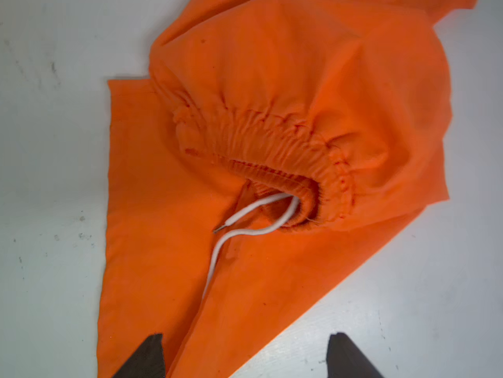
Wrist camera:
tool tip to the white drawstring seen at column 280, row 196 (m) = 0.154
